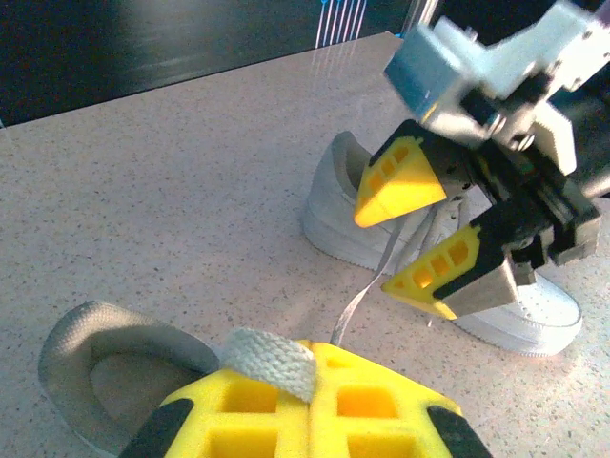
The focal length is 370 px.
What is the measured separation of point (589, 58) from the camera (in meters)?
0.121

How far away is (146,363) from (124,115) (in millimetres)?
333

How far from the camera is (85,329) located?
18.6cm

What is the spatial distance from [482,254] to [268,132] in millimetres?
386

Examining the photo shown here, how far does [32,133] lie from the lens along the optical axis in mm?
423

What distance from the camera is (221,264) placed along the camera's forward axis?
35.7 cm

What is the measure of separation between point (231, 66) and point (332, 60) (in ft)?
0.623

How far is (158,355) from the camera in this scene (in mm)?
221

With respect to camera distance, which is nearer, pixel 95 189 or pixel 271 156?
pixel 95 189

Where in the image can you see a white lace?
(272,361)

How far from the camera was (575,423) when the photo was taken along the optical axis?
12.44 inches

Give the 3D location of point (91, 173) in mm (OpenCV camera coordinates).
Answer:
(-233, -60, 401)

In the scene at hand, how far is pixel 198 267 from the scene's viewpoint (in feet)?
1.150

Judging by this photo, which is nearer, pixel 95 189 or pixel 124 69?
pixel 95 189

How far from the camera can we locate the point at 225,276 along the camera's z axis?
0.349 m

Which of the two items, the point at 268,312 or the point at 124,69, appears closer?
the point at 268,312

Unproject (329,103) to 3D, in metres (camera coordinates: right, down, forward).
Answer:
(0.038, -0.192, 0.571)

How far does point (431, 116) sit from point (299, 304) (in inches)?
9.56
